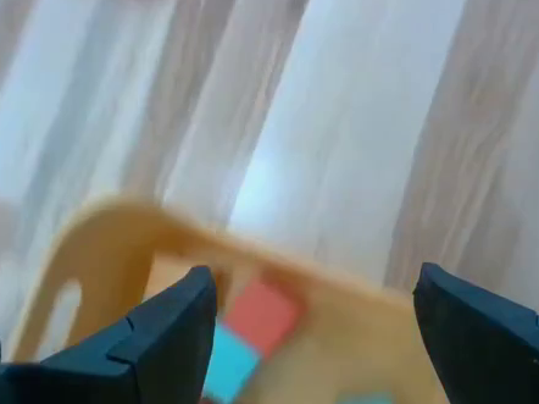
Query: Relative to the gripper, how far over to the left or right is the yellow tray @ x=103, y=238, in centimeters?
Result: Roughly 9.1 centimeters left.
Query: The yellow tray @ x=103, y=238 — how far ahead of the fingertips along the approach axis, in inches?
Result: 2.7 inches ahead.
